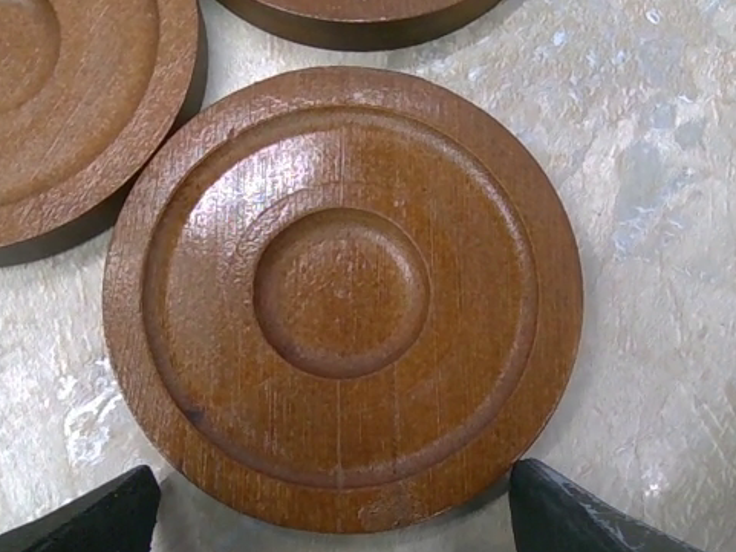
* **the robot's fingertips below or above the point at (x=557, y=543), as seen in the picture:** above
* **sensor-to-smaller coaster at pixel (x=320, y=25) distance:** 6 inches
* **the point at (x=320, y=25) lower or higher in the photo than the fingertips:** higher
